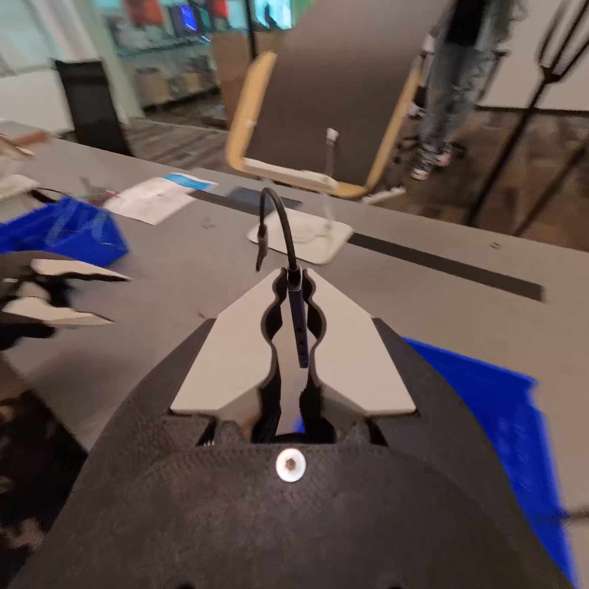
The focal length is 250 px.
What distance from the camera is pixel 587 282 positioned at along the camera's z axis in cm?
46.2

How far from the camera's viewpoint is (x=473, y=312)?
435mm

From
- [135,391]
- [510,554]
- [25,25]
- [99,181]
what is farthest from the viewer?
[25,25]

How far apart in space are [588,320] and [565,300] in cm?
4.4

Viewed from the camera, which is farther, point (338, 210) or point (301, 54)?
point (338, 210)

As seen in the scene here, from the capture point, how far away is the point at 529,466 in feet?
0.73

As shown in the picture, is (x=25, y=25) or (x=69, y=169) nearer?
(x=69, y=169)

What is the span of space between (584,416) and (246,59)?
148.49 inches

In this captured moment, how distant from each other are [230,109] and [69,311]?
3.88 meters

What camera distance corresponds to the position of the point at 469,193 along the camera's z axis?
199.9cm

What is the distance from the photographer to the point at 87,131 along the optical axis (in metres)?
1.48

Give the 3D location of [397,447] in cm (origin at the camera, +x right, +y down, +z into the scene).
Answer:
(2.3, 3.5, 5.6)

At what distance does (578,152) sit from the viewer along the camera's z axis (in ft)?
3.57

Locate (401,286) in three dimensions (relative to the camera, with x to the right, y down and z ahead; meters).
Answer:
(0.211, -0.015, 0.488)

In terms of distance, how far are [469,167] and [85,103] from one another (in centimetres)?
295.8

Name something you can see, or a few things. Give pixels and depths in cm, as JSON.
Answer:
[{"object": "hub", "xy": [298, 321], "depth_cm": 16.7}]

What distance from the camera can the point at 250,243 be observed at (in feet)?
2.02

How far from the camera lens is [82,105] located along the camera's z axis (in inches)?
56.04
